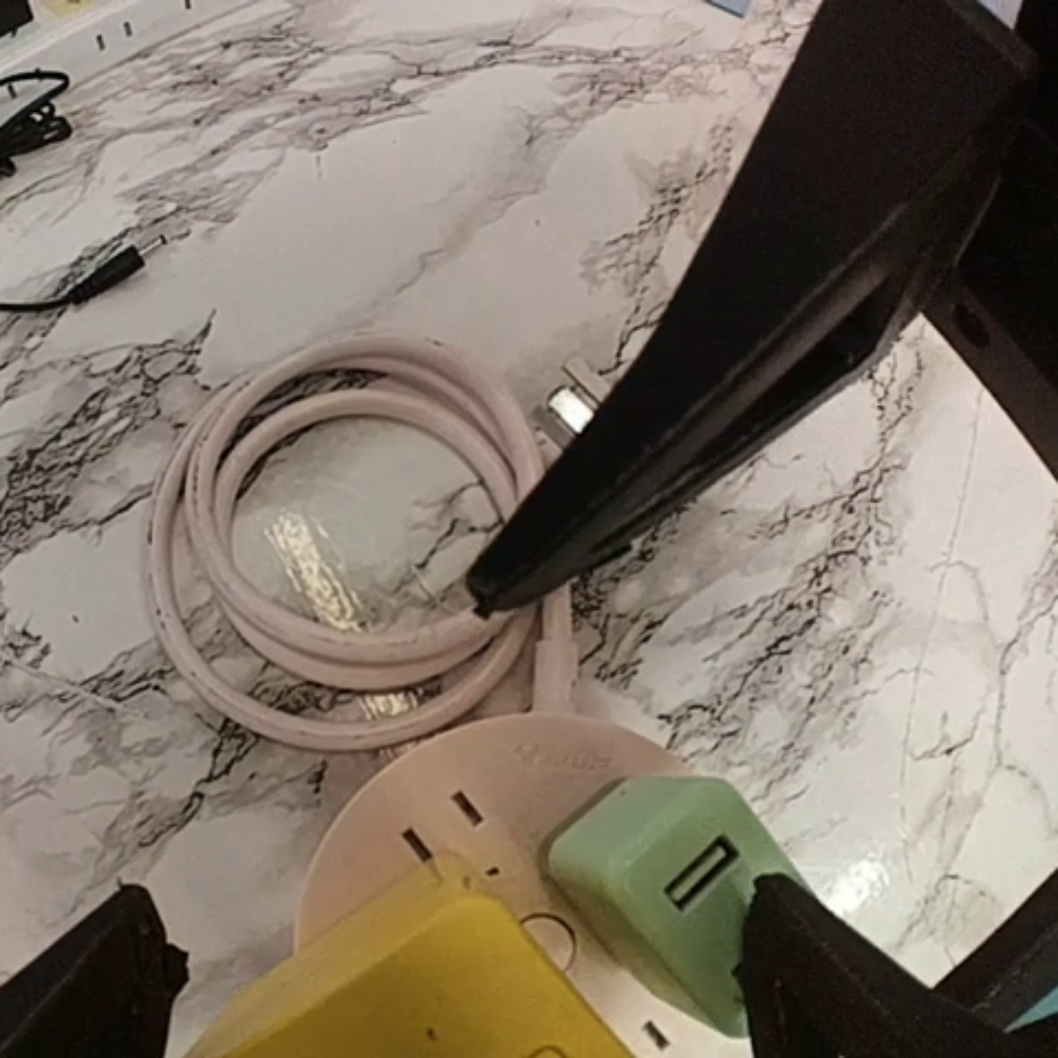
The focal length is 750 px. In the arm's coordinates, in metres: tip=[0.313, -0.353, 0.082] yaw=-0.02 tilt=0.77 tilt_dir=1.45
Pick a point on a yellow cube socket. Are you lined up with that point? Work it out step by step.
Yellow cube socket: pixel (430, 970)
Going straight down, the gripper lands at: (455, 931)
Error right in the picture: about -0.004 m
Error up in the picture: about -0.003 m
Picture right, in the arm's axes = (cos(yaw), sin(yaw)) = (cos(-0.02), sin(-0.02)) = (1.000, -0.020)
Picture up, in the arm's axes = (-sin(yaw), cos(yaw)) = (0.020, 1.000)
Move = error right * picture right + error up * picture up = -0.004 * (1.000, -0.020) + (-0.003) * (0.020, 1.000) = (-0.004, -0.003) m
New position = tip + move = (0.313, -0.353) + (-0.004, -0.003) = (0.309, -0.356) m
Length of the move = sqrt((-0.004)^2 + (-0.003)^2) = 0.005 m
Lined up (within 0.02 m)? 0.005 < 0.02, so yes
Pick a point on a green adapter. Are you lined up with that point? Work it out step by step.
Green adapter: pixel (662, 865)
Going straight down, the gripper lands at: (455, 931)
Error right in the picture: about 0.030 m
Error up in the picture: about 0.008 m
Picture right, in the arm's axes = (cos(yaw), sin(yaw)) = (cos(-0.02), sin(-0.02)) = (1.000, -0.020)
Picture up, in the arm's axes = (-sin(yaw), cos(yaw)) = (0.020, 1.000)
Move = error right * picture right + error up * picture up = 0.030 * (1.000, -0.020) + 0.008 * (0.020, 1.000) = (0.030, 0.007) m
New position = tip + move = (0.313, -0.353) + (0.030, 0.007) = (0.343, -0.346) m
Length of the move = sqrt(0.030^2 + 0.007^2) = 0.031 m
Lined up (within 0.02 m)? 0.031 >= 0.02, so no
